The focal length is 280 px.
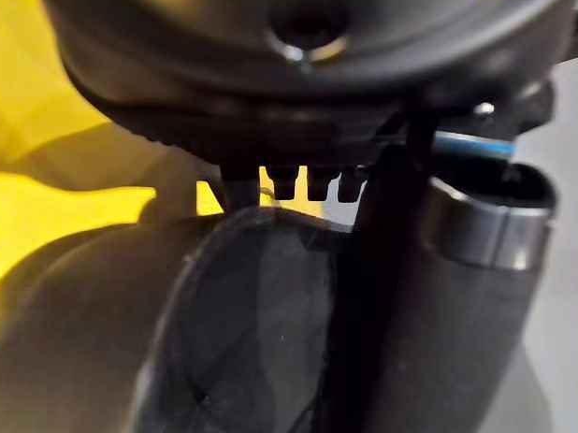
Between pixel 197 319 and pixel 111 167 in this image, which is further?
pixel 111 167

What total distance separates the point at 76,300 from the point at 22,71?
0.247 ft

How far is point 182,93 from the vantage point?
0.05m

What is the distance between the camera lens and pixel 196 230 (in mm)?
73

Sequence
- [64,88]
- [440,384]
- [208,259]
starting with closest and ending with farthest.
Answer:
[440,384] < [208,259] < [64,88]

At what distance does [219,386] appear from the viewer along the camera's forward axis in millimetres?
77

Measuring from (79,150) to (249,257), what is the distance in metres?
0.07

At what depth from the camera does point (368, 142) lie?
2.58 inches

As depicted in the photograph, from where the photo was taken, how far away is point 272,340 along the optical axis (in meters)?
0.08

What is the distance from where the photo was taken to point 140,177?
109 mm

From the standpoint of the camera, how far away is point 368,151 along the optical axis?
7.2 cm

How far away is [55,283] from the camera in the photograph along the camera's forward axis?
70 millimetres

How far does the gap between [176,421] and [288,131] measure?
0.232 feet

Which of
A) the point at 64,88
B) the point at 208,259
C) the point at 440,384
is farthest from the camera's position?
the point at 64,88

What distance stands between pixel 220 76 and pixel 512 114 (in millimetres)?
51

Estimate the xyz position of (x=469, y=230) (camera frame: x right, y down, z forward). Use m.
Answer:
(0.027, 0.002, 0.041)

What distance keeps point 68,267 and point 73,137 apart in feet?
0.16

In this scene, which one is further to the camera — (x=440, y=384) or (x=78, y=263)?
(x=78, y=263)

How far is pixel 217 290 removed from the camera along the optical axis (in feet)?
0.24

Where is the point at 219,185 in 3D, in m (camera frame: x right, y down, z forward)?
(-0.032, -0.014, 0.131)

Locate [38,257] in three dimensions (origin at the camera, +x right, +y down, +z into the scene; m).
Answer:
(-0.072, 0.012, 0.083)

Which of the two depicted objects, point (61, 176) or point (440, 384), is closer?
point (440, 384)

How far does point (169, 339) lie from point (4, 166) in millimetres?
73
